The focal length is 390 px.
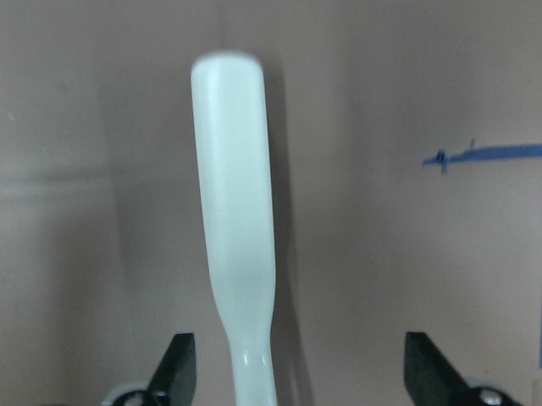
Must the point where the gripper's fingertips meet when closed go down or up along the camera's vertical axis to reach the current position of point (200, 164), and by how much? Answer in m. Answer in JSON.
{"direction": "up", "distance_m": 0.079}

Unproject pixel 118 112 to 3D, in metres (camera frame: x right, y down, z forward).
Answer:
(-0.099, -0.059, 0.252)

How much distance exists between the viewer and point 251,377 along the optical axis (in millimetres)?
226

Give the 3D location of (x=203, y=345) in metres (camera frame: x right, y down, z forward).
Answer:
(-0.050, 0.101, 0.281)

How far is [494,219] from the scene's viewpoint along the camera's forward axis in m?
0.305

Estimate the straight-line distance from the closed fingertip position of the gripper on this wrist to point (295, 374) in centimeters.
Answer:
15.2

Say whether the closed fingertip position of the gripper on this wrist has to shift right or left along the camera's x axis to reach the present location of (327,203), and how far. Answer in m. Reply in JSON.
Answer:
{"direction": "right", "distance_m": 0.026}

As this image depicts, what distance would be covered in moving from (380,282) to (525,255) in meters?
0.123

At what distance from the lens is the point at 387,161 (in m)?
0.285

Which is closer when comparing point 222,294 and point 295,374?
point 222,294

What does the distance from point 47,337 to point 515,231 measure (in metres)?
0.353

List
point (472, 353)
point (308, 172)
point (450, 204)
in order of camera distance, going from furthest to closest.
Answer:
1. point (472, 353)
2. point (450, 204)
3. point (308, 172)

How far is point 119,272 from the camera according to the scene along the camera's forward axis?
266 millimetres

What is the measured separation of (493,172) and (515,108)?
50mm

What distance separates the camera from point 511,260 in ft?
1.023

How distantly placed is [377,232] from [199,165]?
14.7 cm

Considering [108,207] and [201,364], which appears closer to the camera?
[108,207]

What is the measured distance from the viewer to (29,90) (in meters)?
0.243

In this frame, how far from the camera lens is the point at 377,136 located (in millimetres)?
281

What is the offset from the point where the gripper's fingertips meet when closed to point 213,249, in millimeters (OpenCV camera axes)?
(-45, -33, 56)

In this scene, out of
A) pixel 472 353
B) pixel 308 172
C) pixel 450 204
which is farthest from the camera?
pixel 472 353

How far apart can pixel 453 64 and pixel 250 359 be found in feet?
0.801

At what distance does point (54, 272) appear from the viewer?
26.0 cm

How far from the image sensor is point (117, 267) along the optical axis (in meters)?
0.265

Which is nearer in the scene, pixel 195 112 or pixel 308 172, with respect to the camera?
pixel 195 112

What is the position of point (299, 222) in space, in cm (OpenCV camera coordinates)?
(1.9, 1.3, 28.1)

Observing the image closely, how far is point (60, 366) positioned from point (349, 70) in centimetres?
28.4
